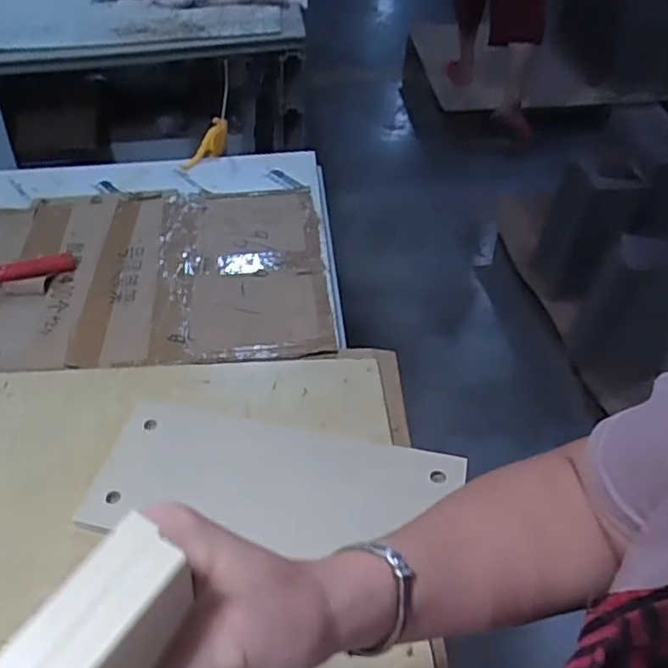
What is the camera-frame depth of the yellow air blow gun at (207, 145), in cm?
110.6
